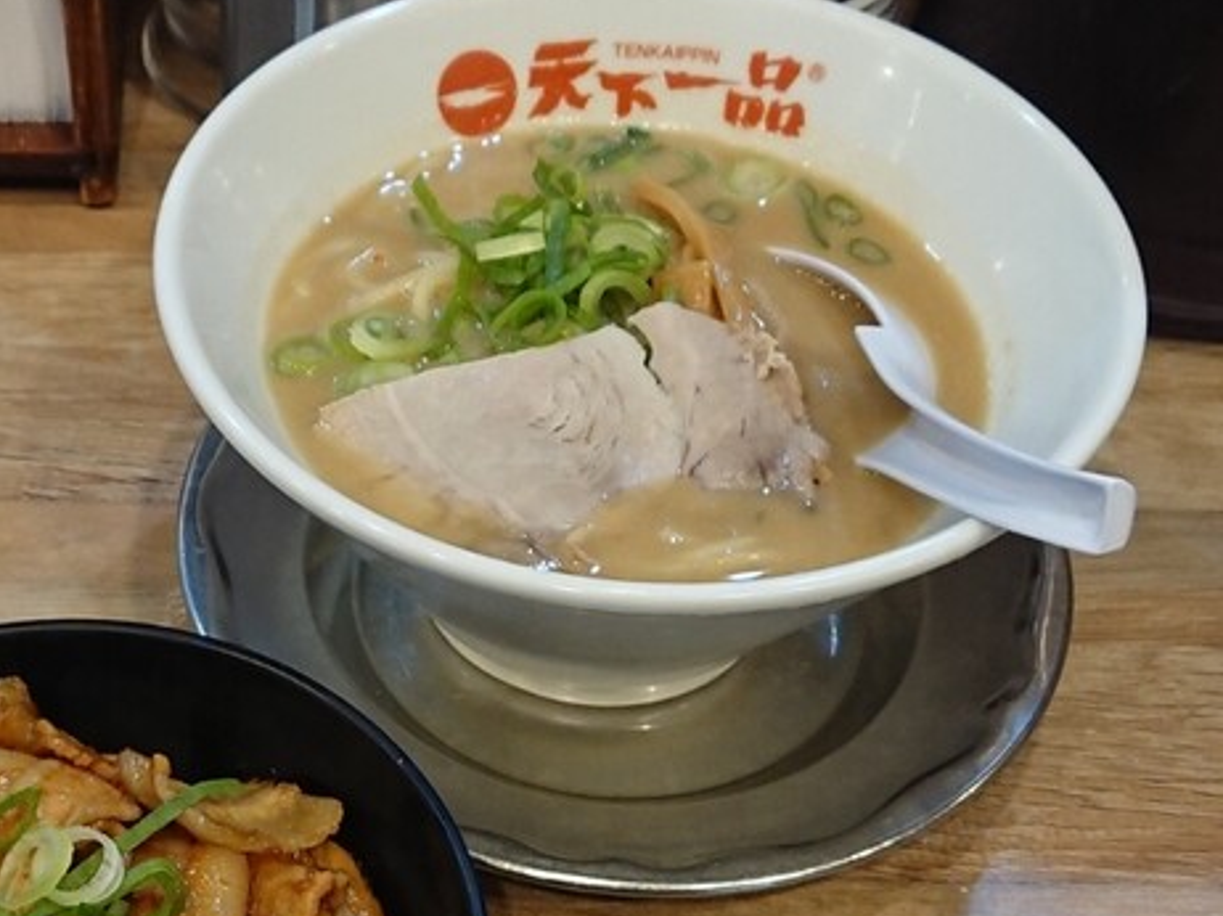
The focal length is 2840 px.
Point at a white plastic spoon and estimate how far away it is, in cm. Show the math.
Position in the image: (967, 448)
Edge pixels: (771, 255), (1102, 551)
Size in pixels = sqrt((1102 - 771)**2 + (551 - 255)**2) = 444 px
True size ~ 9.3 cm
Distance = focal length * true size / size in pixels = 2840 * 9.3 / 444 = 59.5 cm
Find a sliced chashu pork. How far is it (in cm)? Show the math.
Position in the image: (591, 422)
Edge pixels: (337, 438), (803, 406)
Size in pixels = sqrt((803 - 337)**2 + (438 - 406)**2) = 467 px
True size ~ 10.2 cm
Distance = focal length * true size / size in pixels = 2840 * 10.2 / 467 = 62.0 cm
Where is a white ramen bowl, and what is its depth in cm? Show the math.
Position in the image: (710, 88)
Edge pixels: (154, 247), (1139, 271)
Size in pixels = sqrt((1139 - 154)**2 + (271 - 247)**2) = 985 px
True size ~ 22.8 cm
Distance = focal length * true size / size in pixels = 2840 * 22.8 / 985 = 65.7 cm
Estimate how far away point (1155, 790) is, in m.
0.665
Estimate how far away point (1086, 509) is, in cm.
56.7
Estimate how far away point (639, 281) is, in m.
0.648
